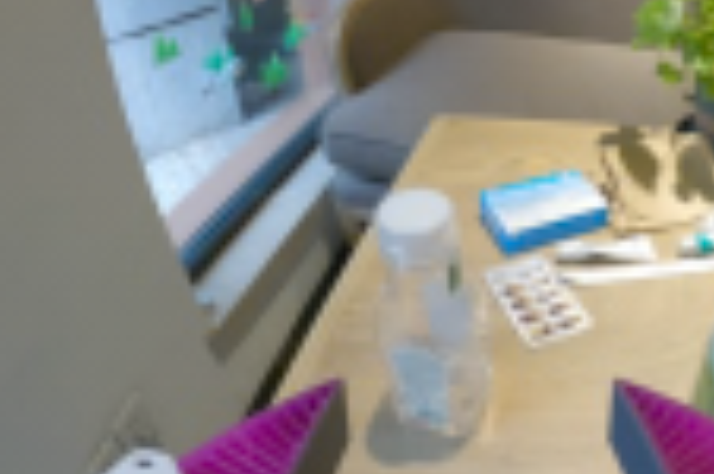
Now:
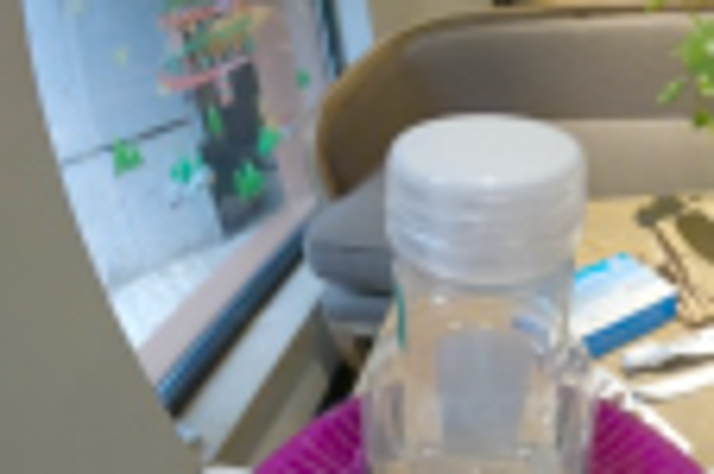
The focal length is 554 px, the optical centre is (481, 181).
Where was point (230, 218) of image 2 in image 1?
[250, 101]
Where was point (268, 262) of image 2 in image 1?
[286, 146]
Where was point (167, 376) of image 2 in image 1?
[187, 244]
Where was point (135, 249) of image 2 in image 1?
[158, 129]
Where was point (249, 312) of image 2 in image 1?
[264, 193]
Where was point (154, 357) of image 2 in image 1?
[176, 226]
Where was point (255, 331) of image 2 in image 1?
[269, 210]
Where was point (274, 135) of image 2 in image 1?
[300, 30]
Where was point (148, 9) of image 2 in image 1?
out of view
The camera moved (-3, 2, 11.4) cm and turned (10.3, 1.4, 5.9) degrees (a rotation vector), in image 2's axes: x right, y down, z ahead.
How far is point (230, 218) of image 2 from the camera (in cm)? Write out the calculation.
Match in image 1: (250, 101)
Lens distortion: too large to triangulate
Depth by eye: about 117.3 cm
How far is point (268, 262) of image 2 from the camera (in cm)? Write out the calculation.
Match in image 1: (286, 146)
Lens distortion: too large to triangulate
Depth by eye: about 127.7 cm
